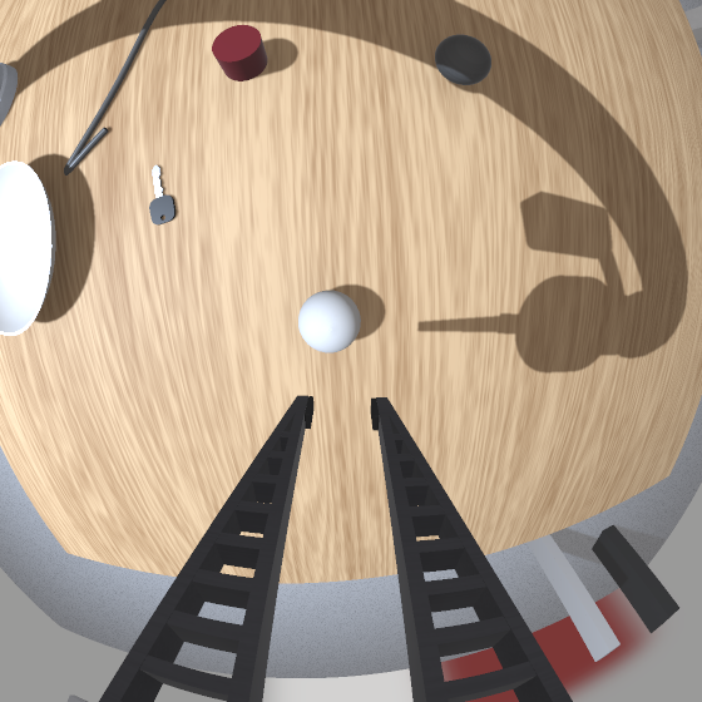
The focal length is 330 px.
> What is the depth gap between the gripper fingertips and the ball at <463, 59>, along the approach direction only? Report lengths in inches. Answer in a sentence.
Depth-wise, along the approach, the ball at <463, 59> lies in front of the fingers by 3.1in.
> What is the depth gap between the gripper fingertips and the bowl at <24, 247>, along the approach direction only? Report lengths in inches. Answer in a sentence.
Depth-wise, along the approach, the bowl at <24, 247> lies in front of the fingers by 3.3in.
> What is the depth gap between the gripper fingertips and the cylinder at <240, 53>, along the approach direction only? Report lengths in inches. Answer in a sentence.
Depth-wise, along the approach, the cylinder at <240, 53> lies in front of the fingers by 2.9in.
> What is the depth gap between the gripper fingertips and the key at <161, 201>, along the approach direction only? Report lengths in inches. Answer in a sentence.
Depth-wise, along the approach, the key at <161, 201> lies in front of the fingers by 3.8in.
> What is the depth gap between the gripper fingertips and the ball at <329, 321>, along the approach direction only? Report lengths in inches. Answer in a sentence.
Depth-wise, along the approach, the ball at <329, 321> lies in front of the fingers by 2.6in.
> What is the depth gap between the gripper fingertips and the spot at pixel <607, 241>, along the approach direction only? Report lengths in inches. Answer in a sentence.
Depth-wise, along the approach, the spot at pixel <607, 241> lies in front of the fingers by 4.9in.
